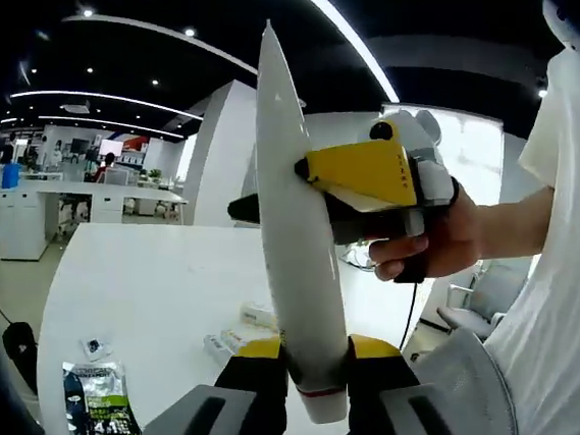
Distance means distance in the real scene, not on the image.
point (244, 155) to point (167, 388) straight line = 3.15 meters.
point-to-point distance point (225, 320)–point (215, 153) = 2.75 meters.
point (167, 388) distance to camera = 0.19 meters.
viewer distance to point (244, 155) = 3.07 meters.
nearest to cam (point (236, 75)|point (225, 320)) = Point (225, 320).
